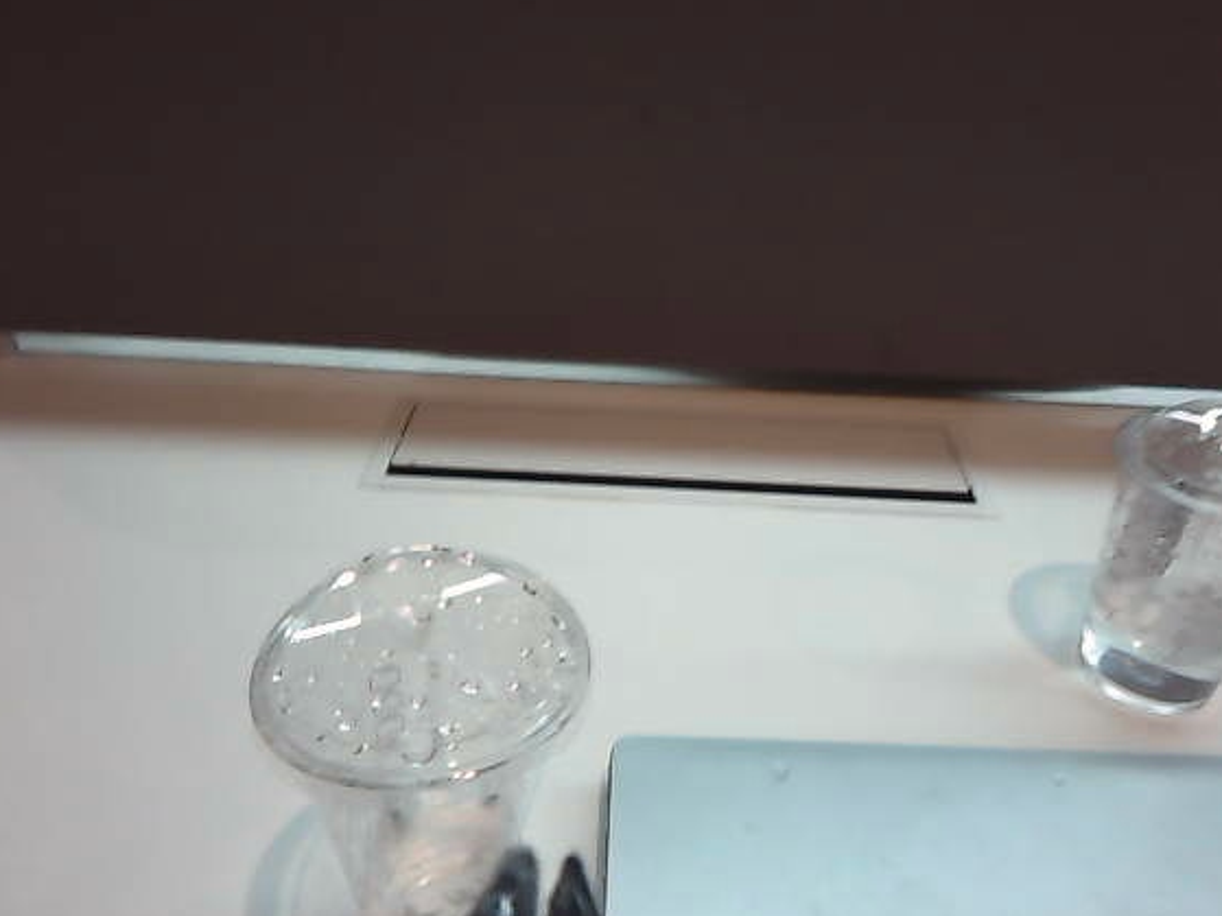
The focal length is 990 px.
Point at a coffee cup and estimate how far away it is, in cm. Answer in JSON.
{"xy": [420, 720], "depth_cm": 26.1}
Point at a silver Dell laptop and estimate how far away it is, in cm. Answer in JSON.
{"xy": [952, 886], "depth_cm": 37.3}
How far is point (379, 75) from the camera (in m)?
0.620
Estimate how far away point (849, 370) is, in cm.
73.7
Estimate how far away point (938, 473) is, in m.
0.663
